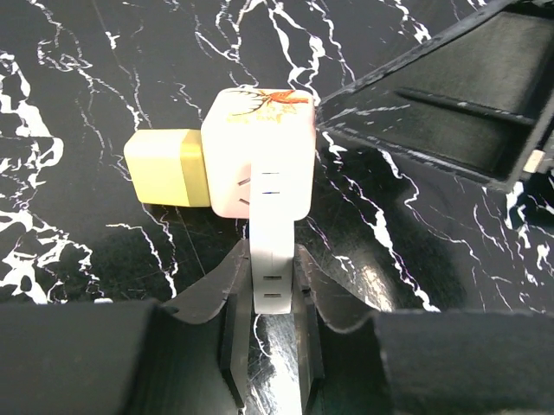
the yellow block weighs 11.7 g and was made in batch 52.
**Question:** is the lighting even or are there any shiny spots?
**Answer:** it's fairly bright, but there are some shiny reflections on the glossy dark surface.

**Question:** Checking: how far is the point at (275, 246) from my camera right now?
**Answer:** That's 12.6 cm.

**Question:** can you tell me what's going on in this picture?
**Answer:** a dark gripper is at the bottom of the view with a narrow white piece between its fingers, over a black marble-look surface with a couple of blocks and a black frame-like object on it.

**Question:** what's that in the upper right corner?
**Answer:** it's a black, open frame-like object that narrows to a point toward the middle of the picture.

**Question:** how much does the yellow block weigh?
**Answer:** 11.7 g

